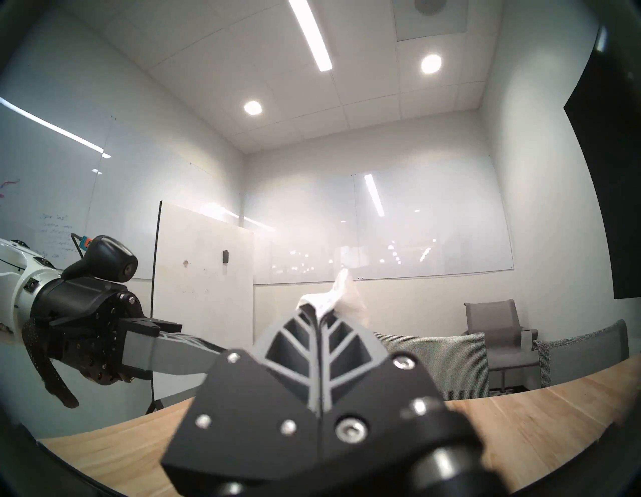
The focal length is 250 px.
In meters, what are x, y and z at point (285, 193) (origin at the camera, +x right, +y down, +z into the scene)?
(-0.396, -0.619, 3.075)

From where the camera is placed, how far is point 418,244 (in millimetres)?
2409

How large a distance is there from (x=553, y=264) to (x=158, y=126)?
3.398 m

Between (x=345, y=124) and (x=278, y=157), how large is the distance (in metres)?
0.986

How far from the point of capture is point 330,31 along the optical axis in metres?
1.688

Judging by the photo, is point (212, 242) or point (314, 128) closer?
point (212, 242)

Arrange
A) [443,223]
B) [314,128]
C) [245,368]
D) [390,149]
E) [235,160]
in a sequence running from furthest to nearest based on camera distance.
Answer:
[235,160] > [314,128] > [390,149] > [443,223] > [245,368]

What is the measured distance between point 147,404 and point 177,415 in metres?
1.538

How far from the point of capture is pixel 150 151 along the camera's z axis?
1964 mm

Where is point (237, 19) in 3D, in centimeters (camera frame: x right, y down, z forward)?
(-59.4, -166.1, 153.7)

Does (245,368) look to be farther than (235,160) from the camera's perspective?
No

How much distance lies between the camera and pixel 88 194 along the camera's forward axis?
1.429 metres

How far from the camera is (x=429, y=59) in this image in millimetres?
1903

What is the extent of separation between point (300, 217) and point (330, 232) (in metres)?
0.441

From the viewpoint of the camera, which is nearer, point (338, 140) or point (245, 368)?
point (245, 368)

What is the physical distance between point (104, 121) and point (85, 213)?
0.738 m

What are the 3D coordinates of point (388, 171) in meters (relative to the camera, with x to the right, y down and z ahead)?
(0.801, -0.787, 2.672)

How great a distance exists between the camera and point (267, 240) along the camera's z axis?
3.007 meters

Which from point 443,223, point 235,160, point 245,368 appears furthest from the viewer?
point 235,160

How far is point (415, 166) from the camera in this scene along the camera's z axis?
8.469ft

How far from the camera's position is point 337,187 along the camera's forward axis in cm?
284.5

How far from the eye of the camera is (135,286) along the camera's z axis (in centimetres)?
172.9

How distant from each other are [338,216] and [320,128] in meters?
1.107
